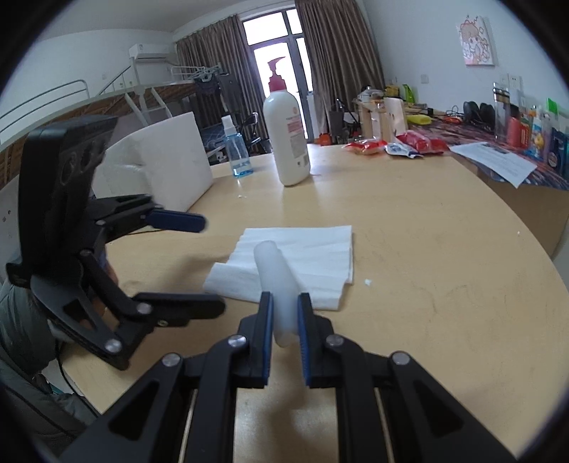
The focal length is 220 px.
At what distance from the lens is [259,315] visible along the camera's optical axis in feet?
0.311

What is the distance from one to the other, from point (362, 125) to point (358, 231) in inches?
96.71

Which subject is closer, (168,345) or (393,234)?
(168,345)

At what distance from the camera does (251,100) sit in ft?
9.972

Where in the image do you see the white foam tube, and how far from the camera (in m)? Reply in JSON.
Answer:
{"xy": [276, 281], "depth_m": 0.146}

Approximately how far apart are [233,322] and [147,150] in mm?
262

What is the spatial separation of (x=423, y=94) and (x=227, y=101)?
2728 millimetres

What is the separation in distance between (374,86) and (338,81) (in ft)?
1.809

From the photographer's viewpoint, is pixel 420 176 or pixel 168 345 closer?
pixel 168 345

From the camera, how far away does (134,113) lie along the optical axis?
213.2cm

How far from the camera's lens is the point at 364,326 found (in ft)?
0.422

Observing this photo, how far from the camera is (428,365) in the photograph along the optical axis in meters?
0.093

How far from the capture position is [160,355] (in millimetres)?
133

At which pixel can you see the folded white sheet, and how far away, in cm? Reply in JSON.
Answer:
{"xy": [320, 256], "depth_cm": 18.2}

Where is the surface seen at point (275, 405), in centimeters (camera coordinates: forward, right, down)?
(9.8, -0.6, 9.2)

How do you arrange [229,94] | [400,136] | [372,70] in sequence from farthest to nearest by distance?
[229,94], [372,70], [400,136]

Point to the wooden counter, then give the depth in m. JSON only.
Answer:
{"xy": [427, 249], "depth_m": 0.166}

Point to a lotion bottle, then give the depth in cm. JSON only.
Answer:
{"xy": [288, 135], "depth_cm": 27.9}

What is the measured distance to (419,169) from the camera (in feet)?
0.981

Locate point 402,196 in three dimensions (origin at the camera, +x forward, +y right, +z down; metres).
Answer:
(0.243, 0.148, -0.058)

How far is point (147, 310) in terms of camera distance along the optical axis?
0.091 meters
